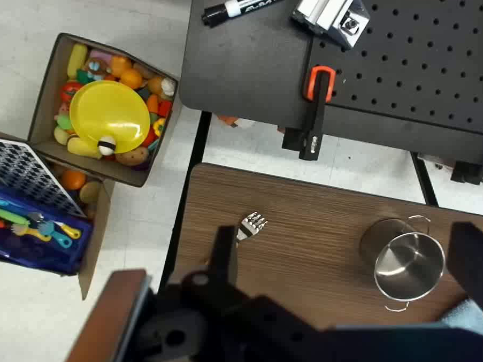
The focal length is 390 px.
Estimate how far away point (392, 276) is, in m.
0.583
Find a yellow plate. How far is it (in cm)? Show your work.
Location: (108, 110)
Endpoints: (104, 136), (120, 83)
Apparent size = sqrt((120 - 104)**2 + (136 - 83)**2) = 55 px
Real size ~ 14.8 cm
Depth = focal length * real size / apparent size = 390 * 14.8 / 55 = 104.9 cm
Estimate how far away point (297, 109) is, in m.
0.496
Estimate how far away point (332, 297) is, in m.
0.593
